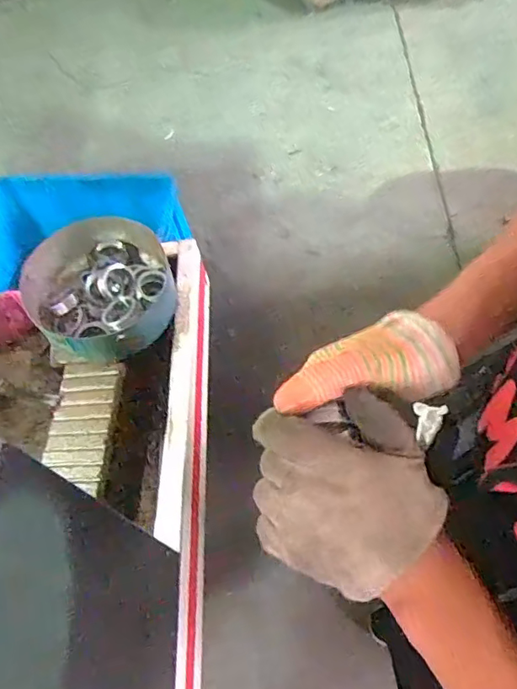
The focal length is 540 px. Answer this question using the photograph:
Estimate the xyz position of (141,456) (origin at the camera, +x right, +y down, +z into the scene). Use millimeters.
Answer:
(-167, 161, 769)

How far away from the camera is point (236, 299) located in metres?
1.57

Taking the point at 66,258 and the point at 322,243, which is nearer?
the point at 66,258

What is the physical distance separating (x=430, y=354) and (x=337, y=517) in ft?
0.37

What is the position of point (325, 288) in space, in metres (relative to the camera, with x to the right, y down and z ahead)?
(0.203, -0.170, 1.634)

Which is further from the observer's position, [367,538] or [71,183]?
[71,183]

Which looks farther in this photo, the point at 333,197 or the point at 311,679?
the point at 333,197

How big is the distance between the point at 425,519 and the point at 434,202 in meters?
1.63

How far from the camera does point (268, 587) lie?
1.24 meters

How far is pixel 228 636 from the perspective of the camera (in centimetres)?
120.2

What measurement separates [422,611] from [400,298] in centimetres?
139.0

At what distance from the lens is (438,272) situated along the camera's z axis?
1.64 metres

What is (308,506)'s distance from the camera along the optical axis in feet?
1.00

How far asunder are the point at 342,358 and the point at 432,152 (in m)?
1.76

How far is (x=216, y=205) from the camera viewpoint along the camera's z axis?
1814mm

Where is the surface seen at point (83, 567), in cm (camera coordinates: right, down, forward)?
(-18.0, 23.0, 55.5)

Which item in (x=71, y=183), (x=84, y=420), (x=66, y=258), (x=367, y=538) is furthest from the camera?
(x=71, y=183)

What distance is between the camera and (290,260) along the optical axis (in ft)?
5.55

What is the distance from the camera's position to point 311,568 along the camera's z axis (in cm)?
31.0

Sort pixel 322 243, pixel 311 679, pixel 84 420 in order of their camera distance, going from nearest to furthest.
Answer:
1. pixel 84 420
2. pixel 311 679
3. pixel 322 243

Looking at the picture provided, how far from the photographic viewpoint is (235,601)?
1.23 m

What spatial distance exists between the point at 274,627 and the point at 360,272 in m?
1.01

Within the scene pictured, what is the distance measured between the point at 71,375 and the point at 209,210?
1.16 meters
